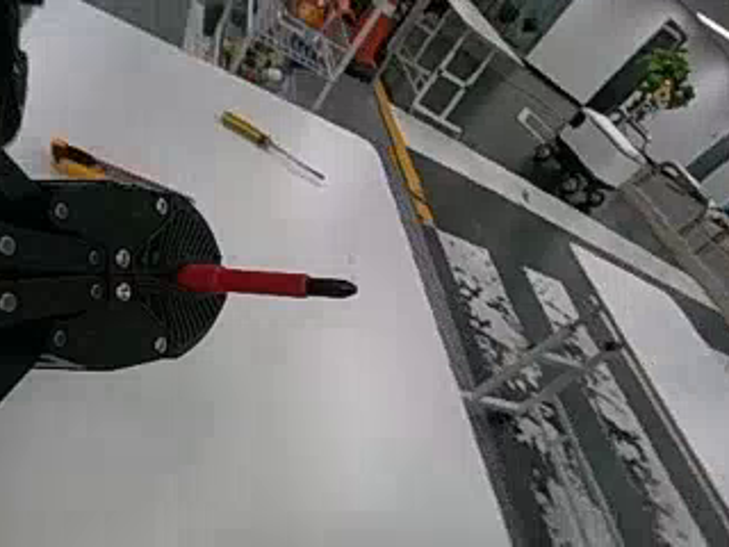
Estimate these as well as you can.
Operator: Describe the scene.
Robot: A black gripper reaches over a white tabletop, holding a tool with a red shaft and a dark tip. A screwdriver and a yellow-and-black tool lie on the table. Beyond it is a room with a grey floor, metal frames, a wire basket and a plant.
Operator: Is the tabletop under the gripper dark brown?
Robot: No, the tabletop is white.
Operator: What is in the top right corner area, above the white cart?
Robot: It is a green leafy plant.
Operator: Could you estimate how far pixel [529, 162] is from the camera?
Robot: 4.69 meters
